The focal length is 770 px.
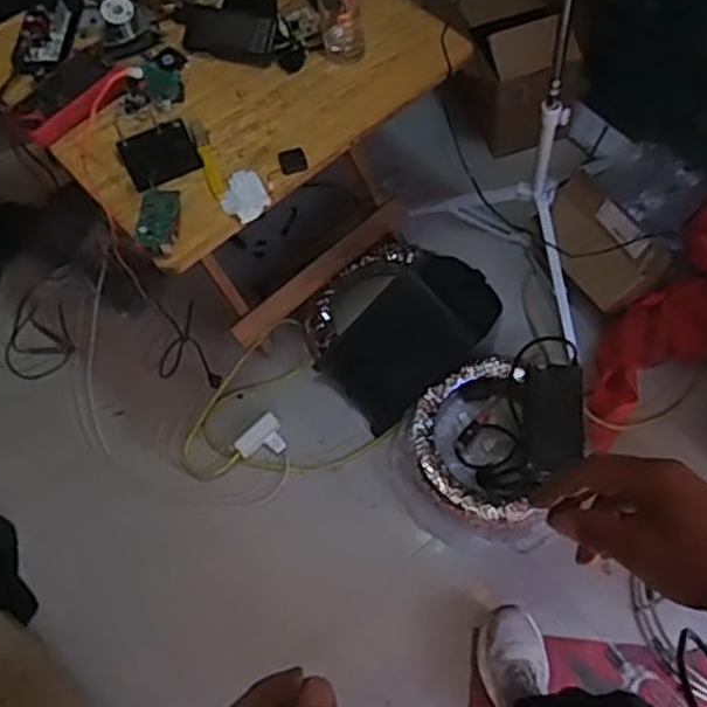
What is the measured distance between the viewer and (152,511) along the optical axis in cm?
155.1

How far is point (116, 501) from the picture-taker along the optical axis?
5.120 ft

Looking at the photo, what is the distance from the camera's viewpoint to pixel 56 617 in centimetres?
146.0

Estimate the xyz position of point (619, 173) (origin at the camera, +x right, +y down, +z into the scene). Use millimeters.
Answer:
(615, -415, 1717)

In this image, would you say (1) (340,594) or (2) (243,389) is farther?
(2) (243,389)

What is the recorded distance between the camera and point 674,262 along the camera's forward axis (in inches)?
60.62

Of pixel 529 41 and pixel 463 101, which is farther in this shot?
pixel 463 101

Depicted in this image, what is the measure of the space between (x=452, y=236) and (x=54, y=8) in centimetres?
87.6

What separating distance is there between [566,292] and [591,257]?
90 millimetres

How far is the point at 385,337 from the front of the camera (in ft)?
5.281

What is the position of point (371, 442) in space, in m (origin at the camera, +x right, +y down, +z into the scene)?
(0.037, 0.176, 1.545)

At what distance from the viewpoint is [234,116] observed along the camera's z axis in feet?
4.081

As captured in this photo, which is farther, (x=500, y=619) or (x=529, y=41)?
(x=529, y=41)

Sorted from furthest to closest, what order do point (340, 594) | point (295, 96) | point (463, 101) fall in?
point (463, 101), point (340, 594), point (295, 96)

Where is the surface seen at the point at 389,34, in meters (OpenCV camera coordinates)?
(0.063, -0.552, 1.307)

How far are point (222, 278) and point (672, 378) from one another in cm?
92.5

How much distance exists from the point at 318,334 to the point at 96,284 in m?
0.496

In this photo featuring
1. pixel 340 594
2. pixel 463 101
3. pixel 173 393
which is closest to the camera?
pixel 340 594

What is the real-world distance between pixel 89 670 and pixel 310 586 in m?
0.405

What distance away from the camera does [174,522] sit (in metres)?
1.543

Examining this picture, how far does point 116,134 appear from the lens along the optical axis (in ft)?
3.991

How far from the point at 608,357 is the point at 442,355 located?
342 mm

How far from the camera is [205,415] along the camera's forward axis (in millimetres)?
1605
